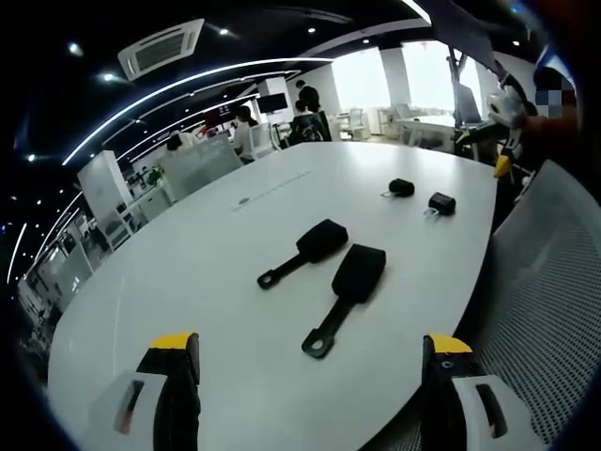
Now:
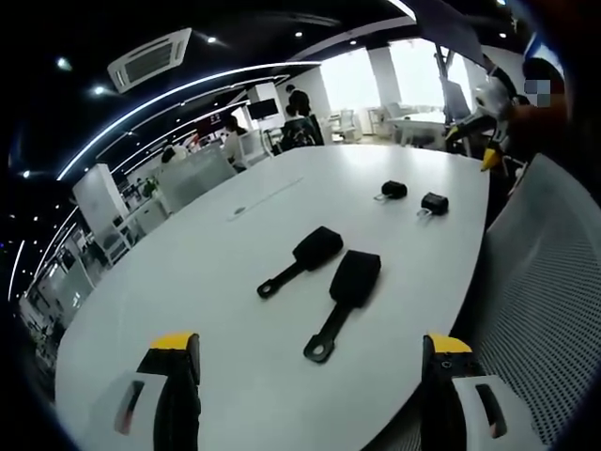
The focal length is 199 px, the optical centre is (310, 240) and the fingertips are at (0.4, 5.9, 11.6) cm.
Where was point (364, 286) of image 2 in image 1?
[368, 282]
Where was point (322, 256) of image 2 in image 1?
[326, 249]
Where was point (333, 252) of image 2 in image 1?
[338, 245]
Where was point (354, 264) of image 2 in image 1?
[359, 258]
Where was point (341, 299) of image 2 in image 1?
[343, 293]
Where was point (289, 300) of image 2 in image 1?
[290, 292]
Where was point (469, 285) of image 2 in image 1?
[474, 286]
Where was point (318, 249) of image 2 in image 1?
[323, 241]
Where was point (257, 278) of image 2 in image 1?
[259, 269]
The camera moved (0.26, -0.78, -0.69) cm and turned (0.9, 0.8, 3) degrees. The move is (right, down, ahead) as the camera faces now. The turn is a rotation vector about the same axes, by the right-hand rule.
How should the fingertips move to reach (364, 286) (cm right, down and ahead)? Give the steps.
Match in image 1: (368, 282)
Lens distortion: small
Without the rotation = (368, 282) rotated by (-0.9, -0.8, -3) degrees = (367, 282)
Disparity in y = 282 - 286 = -4 px, too small to triangulate
Estimated depth ≈ 23.1 cm
Right of the camera ≈ 6.6 cm
Down from the camera ≈ 5.7 cm
From the fingertips = (right, down, depth) - fingertips = (6.6, 5.7, 23.1) - (0.4, 5.9, 11.6) = (6.2, -0.2, 11.5) cm
Between the fingers? no
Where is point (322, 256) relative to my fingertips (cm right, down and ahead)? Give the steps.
Match in image 1: (326, 249)
Lens distortion: small
Without the rotation = (326, 249) rotated by (-0.9, -0.8, -3) degrees = (324, 251)
Disparity in y = 251 - 256 = -5 px, too small to triangulate
Estimated depth ≈ 30.7 cm
Right of the camera = (x - centre x) * depth / focal length = (322 - 310) * 30.7 / 199 = 1.9 cm
Down from the camera = (y - centre y) * depth / focal length = (256 - 240) * 30.7 / 199 = 2.5 cm
From the fingertips = (right, down, depth) - fingertips = (1.9, 2.5, 30.7) - (0.4, 5.9, 11.6) = (1.5, -3.4, 19.1) cm
Between the fingers? no
